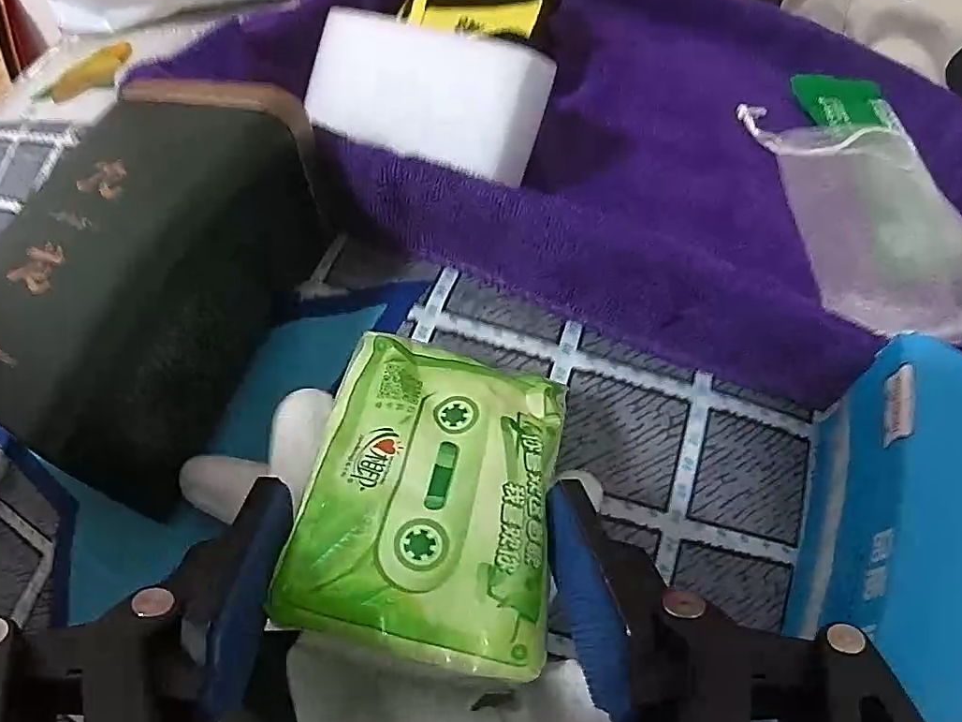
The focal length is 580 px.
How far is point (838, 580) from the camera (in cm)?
9.7
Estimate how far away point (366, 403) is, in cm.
12.5
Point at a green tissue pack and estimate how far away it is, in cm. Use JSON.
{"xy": [414, 554], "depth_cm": 10.0}
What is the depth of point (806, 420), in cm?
14.7
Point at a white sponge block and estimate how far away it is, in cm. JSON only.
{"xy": [460, 102], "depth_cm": 16.6}
